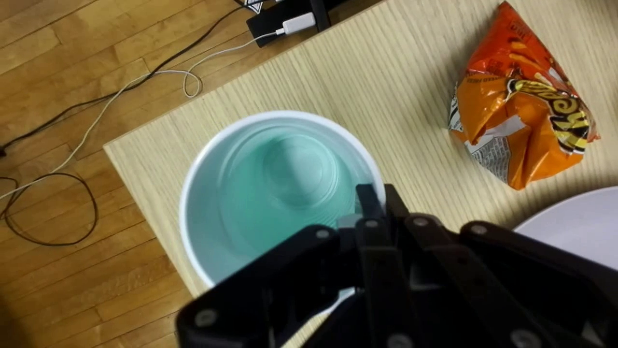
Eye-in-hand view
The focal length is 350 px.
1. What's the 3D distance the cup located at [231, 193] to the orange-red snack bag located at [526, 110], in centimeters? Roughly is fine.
Roughly 18 cm in a straight line.
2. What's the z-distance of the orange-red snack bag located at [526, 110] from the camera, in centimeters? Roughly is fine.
It's 21 cm away.
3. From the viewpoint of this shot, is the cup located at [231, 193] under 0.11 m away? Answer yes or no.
No.
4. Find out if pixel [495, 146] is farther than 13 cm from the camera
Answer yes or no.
Yes.
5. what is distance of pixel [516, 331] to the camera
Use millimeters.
Around 71 mm.
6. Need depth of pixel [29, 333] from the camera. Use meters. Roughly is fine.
1.06 m from the camera.
